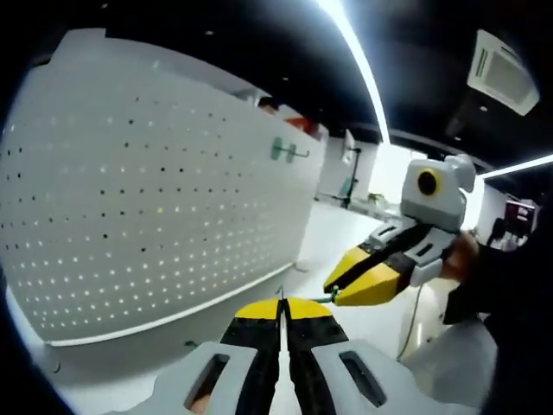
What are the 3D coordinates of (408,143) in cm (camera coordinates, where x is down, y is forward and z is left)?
(-184.6, 388.5, -353.2)

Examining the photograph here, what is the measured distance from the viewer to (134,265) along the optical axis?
178 mm

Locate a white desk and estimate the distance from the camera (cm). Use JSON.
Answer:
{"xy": [346, 234], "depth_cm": 99.3}

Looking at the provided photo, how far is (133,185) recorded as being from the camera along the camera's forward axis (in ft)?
0.519

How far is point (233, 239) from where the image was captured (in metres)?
0.321

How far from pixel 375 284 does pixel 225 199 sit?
239 millimetres

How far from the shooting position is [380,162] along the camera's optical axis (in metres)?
4.402

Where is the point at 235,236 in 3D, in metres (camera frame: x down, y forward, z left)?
(0.045, 0.323, 0.079)

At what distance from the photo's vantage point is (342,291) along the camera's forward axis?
11.3 cm

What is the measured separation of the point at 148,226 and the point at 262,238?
9.54 inches

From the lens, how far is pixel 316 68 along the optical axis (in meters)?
2.351

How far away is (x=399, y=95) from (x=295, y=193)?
3532 mm

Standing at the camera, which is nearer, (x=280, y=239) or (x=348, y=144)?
(x=280, y=239)

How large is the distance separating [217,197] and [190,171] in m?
0.062

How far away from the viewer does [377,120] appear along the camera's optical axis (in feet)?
11.702

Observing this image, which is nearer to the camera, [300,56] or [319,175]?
[319,175]

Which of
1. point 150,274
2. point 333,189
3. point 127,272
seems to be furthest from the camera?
point 333,189

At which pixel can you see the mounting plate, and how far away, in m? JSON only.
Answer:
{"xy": [155, 190], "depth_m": 0.184}

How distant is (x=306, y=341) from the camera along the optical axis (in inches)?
2.29
